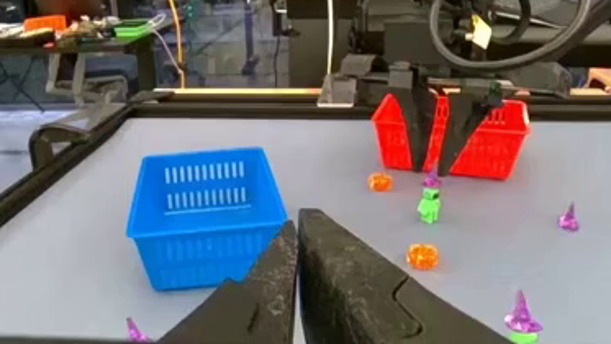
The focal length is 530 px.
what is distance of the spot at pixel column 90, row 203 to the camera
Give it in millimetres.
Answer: Estimated at 509 mm.
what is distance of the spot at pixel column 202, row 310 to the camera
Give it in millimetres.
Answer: Estimated at 65 mm.
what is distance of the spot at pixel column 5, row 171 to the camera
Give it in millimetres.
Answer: Estimated at 2589 mm.
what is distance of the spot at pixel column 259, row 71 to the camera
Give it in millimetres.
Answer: Estimated at 3279 mm.
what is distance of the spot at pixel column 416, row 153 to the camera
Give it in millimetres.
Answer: Estimated at 479 mm.
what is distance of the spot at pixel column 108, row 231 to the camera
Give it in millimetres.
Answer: Estimated at 462 mm.
